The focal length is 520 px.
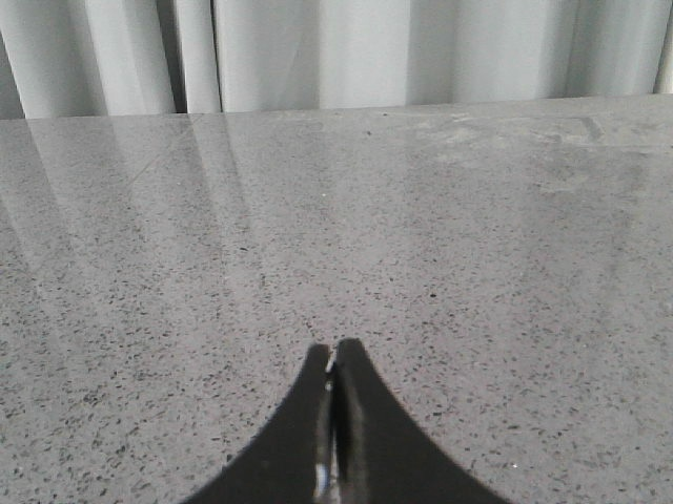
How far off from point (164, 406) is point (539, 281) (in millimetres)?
201

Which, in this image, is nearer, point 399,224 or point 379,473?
point 379,473

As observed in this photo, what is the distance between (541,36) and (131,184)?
0.475 metres

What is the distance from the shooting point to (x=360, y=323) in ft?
0.848

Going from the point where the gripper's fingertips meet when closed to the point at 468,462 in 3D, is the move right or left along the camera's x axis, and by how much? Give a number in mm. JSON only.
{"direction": "right", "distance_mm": 45}

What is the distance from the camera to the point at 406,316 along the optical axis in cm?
26.3

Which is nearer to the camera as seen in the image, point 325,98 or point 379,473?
point 379,473

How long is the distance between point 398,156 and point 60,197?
0.291 metres

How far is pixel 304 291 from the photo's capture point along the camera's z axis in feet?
0.940

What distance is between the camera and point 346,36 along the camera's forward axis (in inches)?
24.10

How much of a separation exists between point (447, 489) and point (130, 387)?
7.74 inches

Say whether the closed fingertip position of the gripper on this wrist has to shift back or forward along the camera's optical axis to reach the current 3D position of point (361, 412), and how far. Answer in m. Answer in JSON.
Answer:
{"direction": "back", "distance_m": 0.034}

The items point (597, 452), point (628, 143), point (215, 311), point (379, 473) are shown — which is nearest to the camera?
point (379, 473)

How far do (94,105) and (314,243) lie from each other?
0.501 m

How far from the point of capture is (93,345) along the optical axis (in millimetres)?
254

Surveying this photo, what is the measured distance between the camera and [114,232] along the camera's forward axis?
1.200 ft

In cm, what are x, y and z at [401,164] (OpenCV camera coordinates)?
(6.0, -6.7, 45.9)

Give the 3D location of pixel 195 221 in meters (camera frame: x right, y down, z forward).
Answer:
(-0.100, -0.014, 0.375)

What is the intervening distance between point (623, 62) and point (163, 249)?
57.0 centimetres

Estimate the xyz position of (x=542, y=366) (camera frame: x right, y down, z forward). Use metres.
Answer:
(0.091, 0.055, 0.226)

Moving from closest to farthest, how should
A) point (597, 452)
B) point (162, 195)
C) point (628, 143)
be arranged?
1. point (597, 452)
2. point (162, 195)
3. point (628, 143)

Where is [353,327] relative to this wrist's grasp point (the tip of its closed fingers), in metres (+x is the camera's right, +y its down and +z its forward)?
(0.007, 0.011, 0.140)

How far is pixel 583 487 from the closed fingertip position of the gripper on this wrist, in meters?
0.112

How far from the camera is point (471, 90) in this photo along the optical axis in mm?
642

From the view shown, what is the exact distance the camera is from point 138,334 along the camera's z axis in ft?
0.854

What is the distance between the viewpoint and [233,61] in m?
0.625

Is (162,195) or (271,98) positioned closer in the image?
(162,195)
